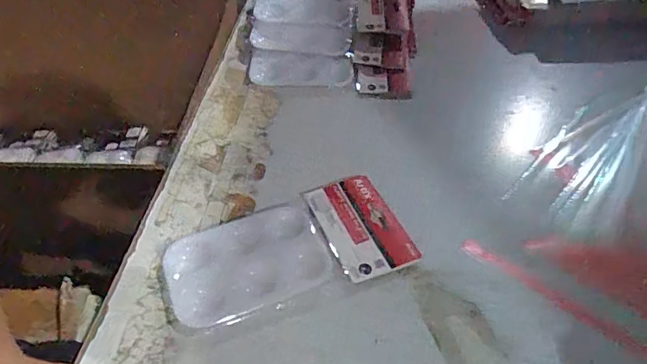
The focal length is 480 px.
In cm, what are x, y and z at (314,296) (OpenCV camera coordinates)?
(-0.7, 8.8, 37.1)

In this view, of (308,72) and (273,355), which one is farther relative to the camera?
(308,72)

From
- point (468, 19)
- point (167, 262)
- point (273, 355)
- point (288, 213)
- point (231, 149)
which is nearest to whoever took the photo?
point (273, 355)

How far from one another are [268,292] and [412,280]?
11.4cm

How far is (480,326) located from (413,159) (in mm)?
207

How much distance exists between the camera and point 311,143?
512 millimetres

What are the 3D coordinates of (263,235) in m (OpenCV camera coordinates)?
(-0.050, 0.045, 0.406)

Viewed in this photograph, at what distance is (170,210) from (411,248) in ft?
0.714

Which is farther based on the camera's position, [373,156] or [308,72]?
[308,72]

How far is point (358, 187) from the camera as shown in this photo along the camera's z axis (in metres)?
0.443

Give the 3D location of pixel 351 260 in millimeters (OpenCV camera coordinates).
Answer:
(23, 63, 391)

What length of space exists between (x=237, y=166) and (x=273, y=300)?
0.159m

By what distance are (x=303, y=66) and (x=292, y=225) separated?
0.242m

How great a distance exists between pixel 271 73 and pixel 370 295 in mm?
319

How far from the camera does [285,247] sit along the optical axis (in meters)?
0.394

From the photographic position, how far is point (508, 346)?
349 millimetres

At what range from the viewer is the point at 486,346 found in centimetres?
34.8

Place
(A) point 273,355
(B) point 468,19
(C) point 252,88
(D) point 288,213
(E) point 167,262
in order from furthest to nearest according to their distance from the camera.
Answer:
(B) point 468,19, (C) point 252,88, (D) point 288,213, (E) point 167,262, (A) point 273,355

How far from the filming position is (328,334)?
1.159 feet

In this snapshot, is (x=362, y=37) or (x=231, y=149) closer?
(x=231, y=149)

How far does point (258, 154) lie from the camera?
1.607 feet

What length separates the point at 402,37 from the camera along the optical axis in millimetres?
585

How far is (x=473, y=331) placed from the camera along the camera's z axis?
13.99 inches
